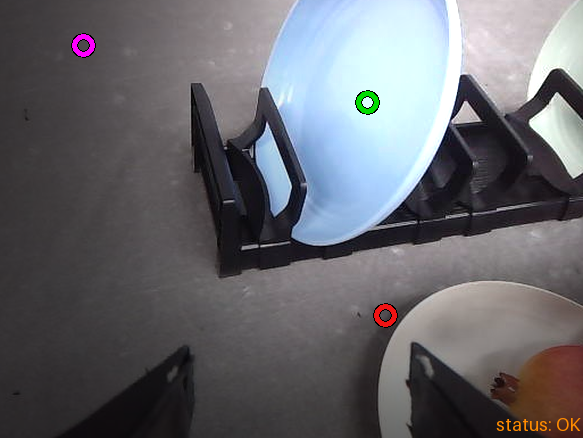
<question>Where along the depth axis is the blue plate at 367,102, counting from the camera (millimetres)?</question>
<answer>About 363 millimetres</answer>
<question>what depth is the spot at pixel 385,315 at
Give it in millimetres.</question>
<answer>About 366 millimetres</answer>
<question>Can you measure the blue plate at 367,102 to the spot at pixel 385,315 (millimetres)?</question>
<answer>About 151 millimetres</answer>
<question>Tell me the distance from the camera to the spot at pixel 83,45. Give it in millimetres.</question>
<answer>About 525 millimetres</answer>
